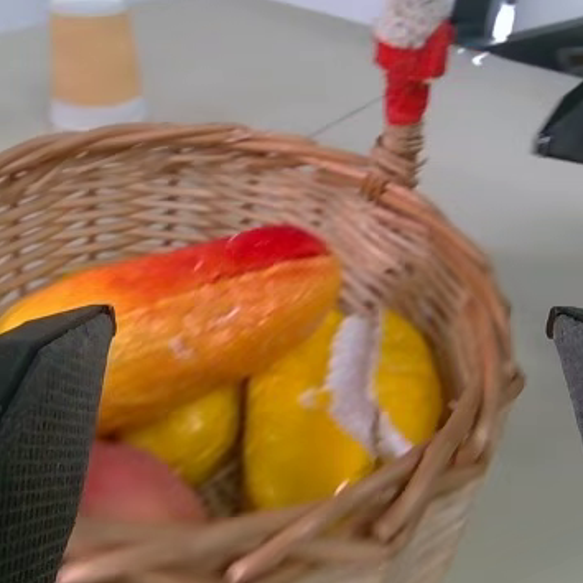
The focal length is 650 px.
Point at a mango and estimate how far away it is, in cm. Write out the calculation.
Pixel: (158, 320)
Edge pixels: (142, 258), (207, 393)
Apparent span = √((207 - 142)² + (393 - 258)²) = 150 px
Physical span ≈ 5.0 cm
Depth = focal length · physical span / apparent span = 650 · 5.0 / 150 = 21.7 cm
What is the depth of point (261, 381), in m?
0.222
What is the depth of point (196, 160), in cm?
26.5
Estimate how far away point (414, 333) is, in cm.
23.0
